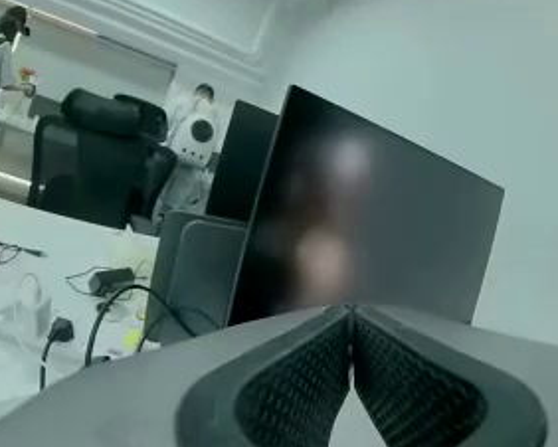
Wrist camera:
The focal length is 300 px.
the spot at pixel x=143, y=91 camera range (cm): 280.7
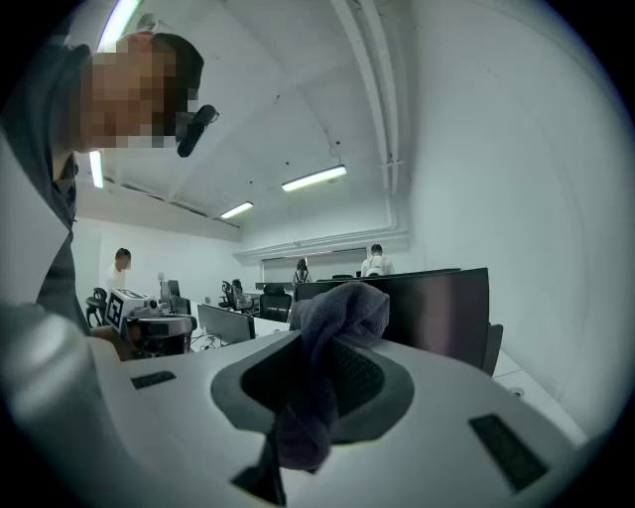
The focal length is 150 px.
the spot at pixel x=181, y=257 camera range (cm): 292.2
